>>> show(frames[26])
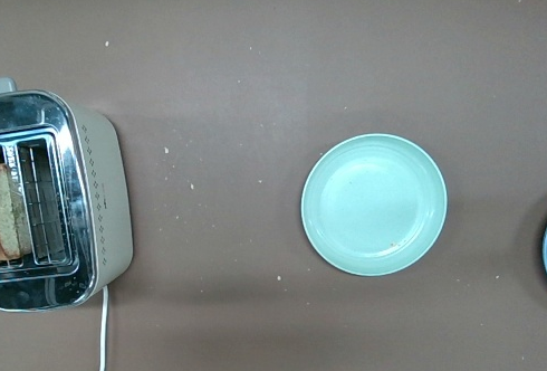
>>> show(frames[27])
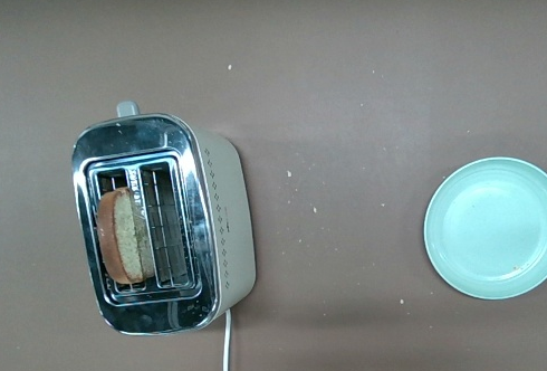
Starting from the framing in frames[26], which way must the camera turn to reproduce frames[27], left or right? Left.
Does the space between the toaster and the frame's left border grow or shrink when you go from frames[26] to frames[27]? Grow.
